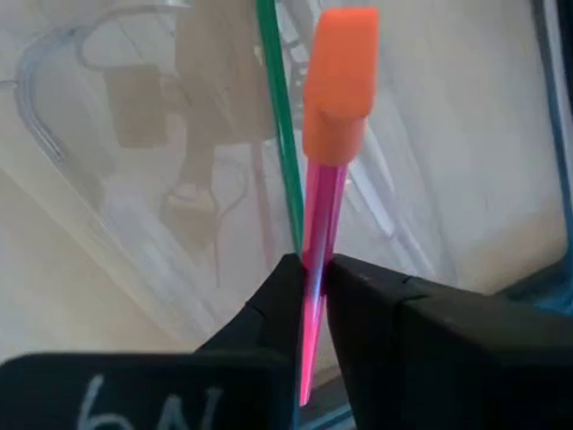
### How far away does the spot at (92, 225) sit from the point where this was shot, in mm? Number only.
179

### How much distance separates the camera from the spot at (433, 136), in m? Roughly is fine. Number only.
0.20

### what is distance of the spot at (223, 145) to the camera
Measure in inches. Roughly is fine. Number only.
7

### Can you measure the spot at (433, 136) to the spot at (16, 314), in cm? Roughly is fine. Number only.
23

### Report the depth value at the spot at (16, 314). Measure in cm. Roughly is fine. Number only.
19

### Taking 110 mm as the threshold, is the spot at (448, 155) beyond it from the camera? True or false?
true

